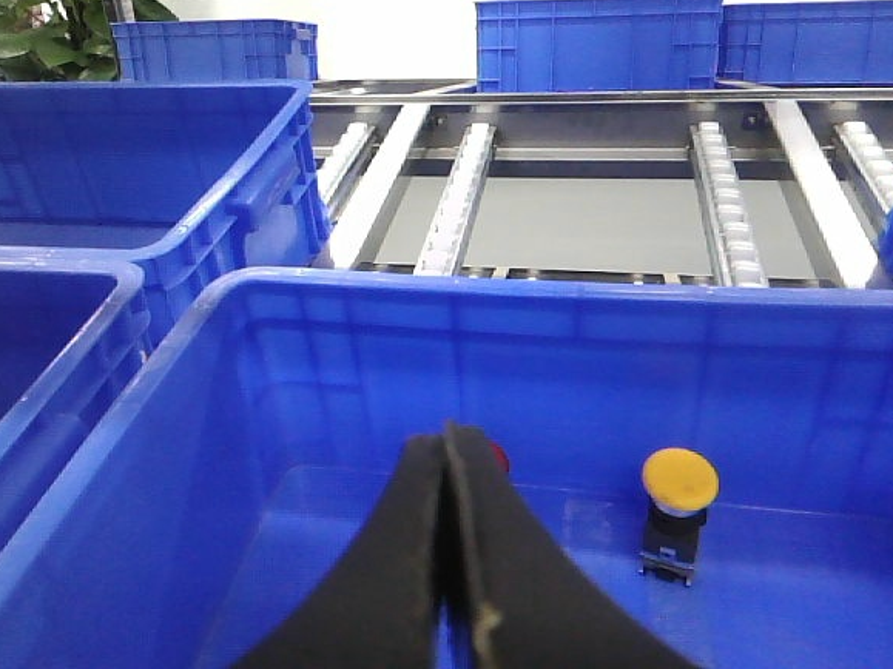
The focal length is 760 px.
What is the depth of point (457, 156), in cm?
101.6
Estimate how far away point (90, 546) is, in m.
0.328
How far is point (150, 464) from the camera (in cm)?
37.3
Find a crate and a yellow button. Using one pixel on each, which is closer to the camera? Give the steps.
Crate: pixel (636, 43), depth: about 137.7 cm
Yellow button: pixel (679, 477), depth: about 40.7 cm
Depths: 40.7 < 137.7
Closer: yellow button
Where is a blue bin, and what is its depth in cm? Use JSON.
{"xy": [227, 480], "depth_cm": 45.3}
